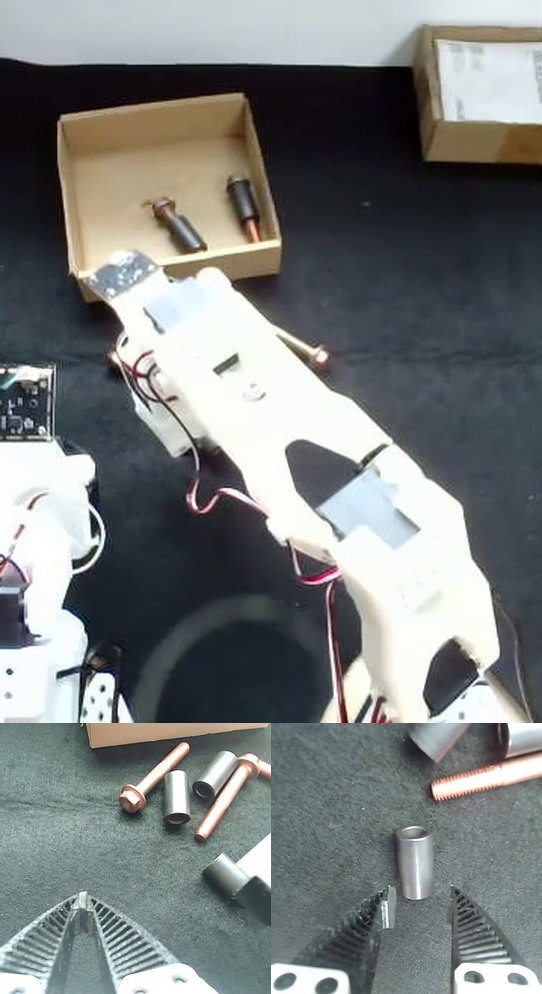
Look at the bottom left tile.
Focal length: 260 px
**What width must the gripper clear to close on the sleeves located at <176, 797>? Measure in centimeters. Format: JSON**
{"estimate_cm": 1.6}

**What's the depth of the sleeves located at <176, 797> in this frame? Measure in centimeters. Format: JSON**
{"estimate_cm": 16.8}

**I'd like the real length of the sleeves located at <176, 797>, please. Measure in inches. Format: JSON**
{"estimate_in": 1.4}

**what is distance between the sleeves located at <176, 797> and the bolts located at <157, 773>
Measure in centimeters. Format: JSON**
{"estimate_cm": 2.3}

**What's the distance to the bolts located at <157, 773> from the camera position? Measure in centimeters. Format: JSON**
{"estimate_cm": 17.8}

